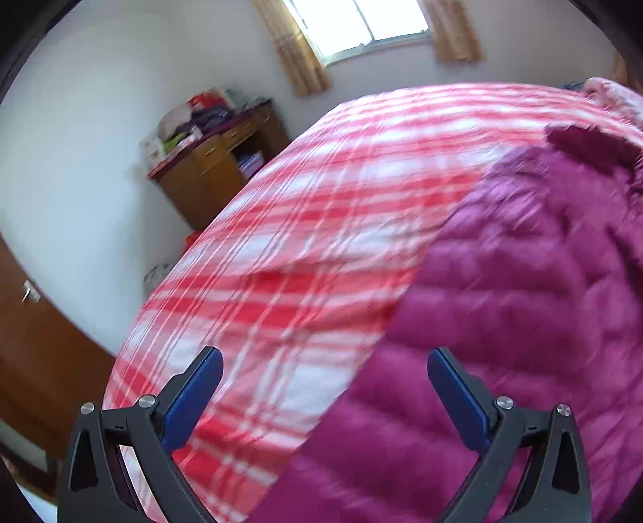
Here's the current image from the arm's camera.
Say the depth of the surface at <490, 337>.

5 inches

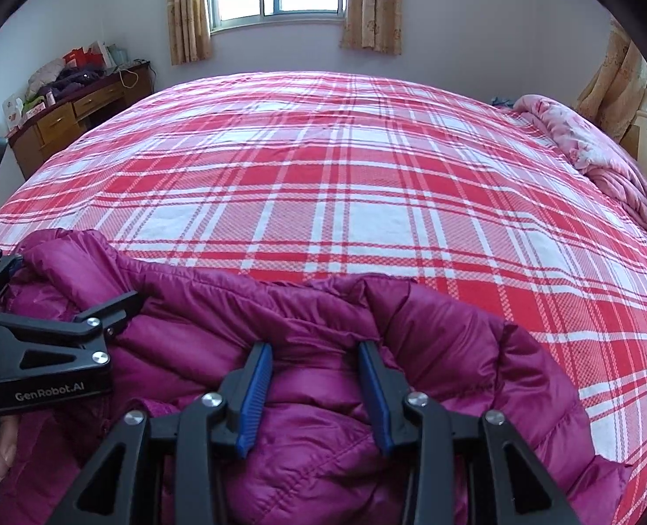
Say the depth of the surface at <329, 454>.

3 inches

